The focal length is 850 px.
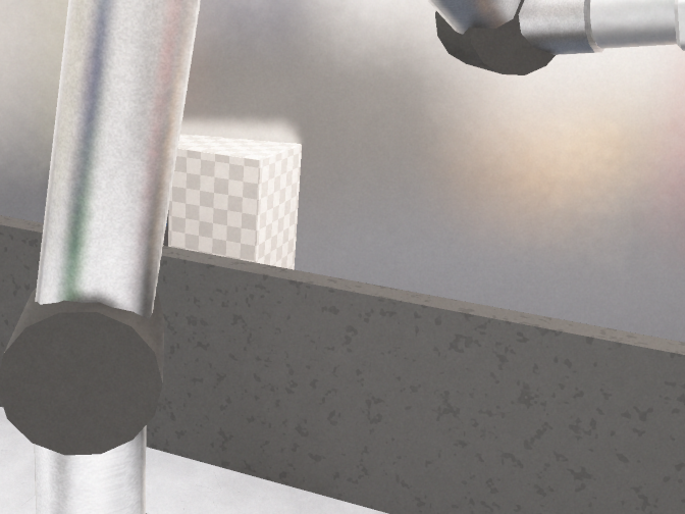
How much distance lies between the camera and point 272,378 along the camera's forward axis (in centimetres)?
55.6

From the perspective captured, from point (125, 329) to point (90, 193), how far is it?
6.0cm

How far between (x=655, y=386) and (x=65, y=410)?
311 mm

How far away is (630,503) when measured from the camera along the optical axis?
0.497 metres

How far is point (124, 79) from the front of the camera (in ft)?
1.129

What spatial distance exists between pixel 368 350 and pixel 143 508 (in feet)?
0.550

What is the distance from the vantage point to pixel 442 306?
50.8 cm

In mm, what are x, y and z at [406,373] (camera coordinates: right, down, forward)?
(39, 71, 523)

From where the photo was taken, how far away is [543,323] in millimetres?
494

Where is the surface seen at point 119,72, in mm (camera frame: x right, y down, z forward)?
(-90, -75, 343)

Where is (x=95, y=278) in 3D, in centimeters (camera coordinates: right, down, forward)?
(-10.7, 1.0, 36.7)

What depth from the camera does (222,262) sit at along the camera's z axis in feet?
1.823

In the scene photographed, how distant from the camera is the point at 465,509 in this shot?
0.534 m

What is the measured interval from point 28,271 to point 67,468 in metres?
0.246

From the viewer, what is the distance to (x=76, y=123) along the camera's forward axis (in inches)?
13.82

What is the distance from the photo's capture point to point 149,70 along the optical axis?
347 mm

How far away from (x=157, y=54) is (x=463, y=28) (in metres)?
0.270

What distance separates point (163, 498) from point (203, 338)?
4.17 inches
